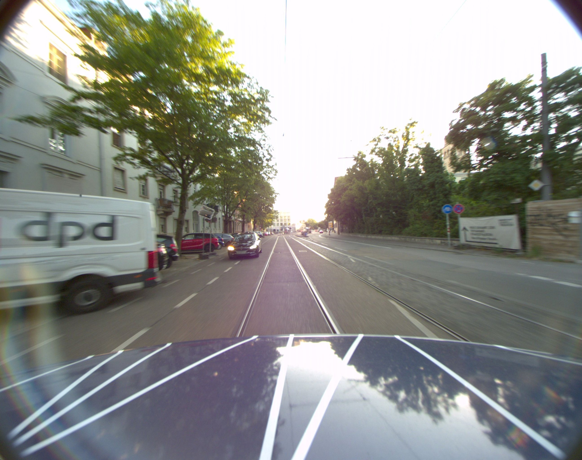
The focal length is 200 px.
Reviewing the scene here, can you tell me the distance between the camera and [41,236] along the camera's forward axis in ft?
13.0

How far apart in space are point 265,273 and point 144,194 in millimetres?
15337

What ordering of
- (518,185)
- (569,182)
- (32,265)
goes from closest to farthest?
(32,265), (569,182), (518,185)

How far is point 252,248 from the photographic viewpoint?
12.1 metres

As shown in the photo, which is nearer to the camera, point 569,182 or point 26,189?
point 26,189

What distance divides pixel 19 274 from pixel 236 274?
5456mm

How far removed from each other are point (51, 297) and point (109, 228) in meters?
1.60

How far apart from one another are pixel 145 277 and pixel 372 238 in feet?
95.2

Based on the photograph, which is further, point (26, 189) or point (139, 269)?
point (26, 189)

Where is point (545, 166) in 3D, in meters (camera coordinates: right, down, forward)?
(12.70, -3.27, 10.22)

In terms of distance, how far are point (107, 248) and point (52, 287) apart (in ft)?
3.55

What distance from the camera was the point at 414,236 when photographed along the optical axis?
20520 mm

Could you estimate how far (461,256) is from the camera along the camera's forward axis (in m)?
11.7

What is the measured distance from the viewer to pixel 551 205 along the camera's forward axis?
28.4 feet

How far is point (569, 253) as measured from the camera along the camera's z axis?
26.7 feet

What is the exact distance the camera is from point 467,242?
12889 millimetres

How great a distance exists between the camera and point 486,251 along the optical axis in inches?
464

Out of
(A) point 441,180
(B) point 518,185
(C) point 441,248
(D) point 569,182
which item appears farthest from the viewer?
(A) point 441,180

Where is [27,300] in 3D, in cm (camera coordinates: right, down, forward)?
(-498, 129, 385)

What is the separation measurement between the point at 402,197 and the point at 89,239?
24.2 metres

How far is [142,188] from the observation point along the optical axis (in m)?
17.3

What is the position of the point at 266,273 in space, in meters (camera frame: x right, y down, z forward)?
(-1.02, 1.63, 8.10)

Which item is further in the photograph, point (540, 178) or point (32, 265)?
point (540, 178)
